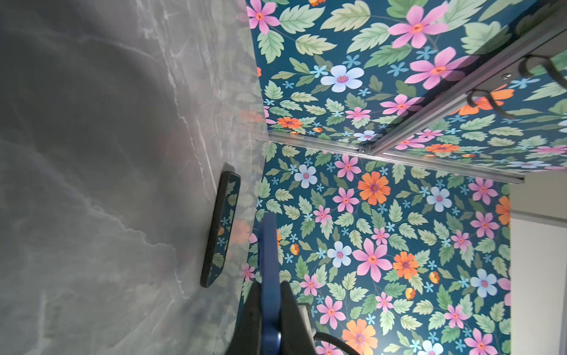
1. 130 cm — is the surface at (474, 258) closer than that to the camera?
Yes.
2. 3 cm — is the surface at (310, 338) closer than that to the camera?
No.
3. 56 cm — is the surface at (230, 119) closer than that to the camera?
Yes.
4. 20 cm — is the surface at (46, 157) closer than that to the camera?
Yes.
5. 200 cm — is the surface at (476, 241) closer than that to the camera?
Yes.
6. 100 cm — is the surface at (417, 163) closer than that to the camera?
Yes.
